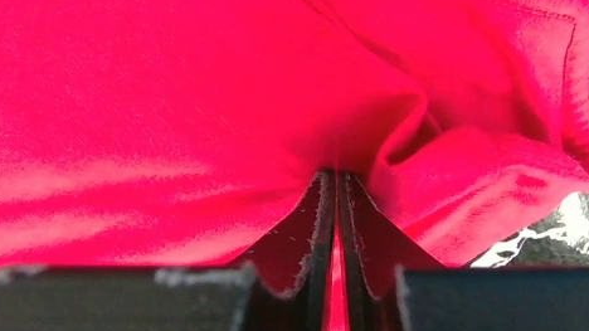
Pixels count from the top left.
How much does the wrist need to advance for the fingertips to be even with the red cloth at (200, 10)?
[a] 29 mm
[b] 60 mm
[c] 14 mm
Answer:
c
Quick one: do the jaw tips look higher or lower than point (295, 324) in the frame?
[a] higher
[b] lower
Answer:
a
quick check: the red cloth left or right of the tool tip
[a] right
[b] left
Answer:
b
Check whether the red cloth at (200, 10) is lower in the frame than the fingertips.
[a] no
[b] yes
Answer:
a
